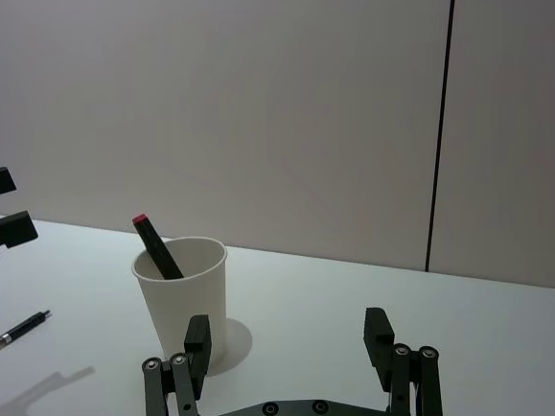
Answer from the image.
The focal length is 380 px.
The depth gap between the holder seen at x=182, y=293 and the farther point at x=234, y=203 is 27.6cm.
